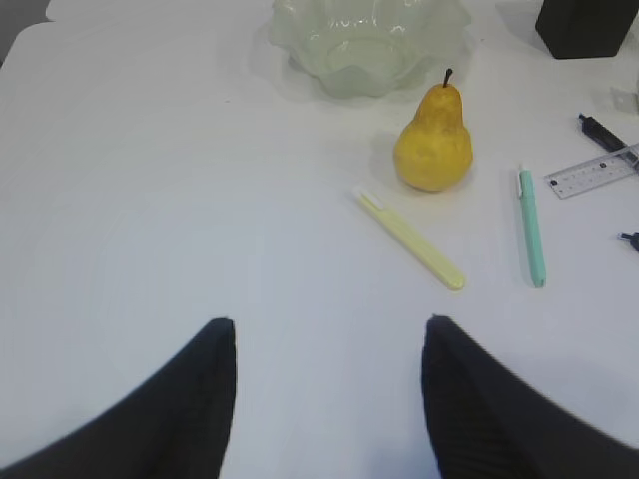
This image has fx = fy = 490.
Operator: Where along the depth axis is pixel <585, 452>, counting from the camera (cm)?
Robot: 6.6
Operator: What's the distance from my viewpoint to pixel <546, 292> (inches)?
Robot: 15.1
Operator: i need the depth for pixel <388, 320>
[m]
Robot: 0.371
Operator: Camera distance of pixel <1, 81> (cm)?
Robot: 56.4
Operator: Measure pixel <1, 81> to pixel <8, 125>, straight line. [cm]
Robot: 8.6
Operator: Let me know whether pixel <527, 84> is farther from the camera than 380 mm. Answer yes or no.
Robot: Yes.
